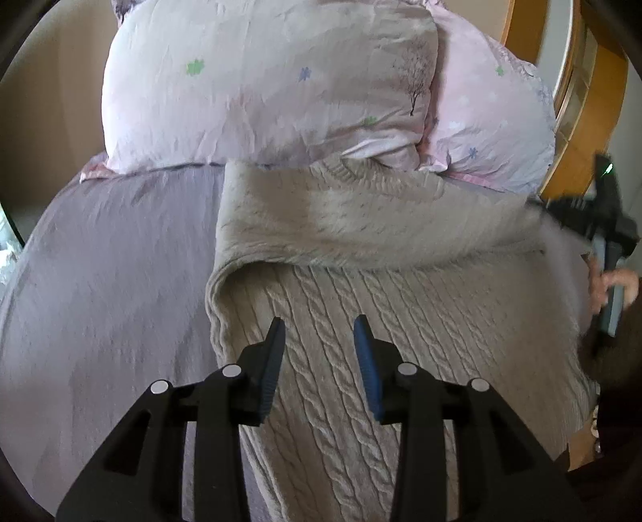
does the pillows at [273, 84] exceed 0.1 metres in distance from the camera yep
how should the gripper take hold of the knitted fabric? pinch an edge gently, don't snag it
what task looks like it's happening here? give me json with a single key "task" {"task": "folding a knit garment on a bed"}
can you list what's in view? there's a beige cable-knit garment, a lilac bed sheet, two patterned pillows, black gripper jaws, and a hand holding a black device.
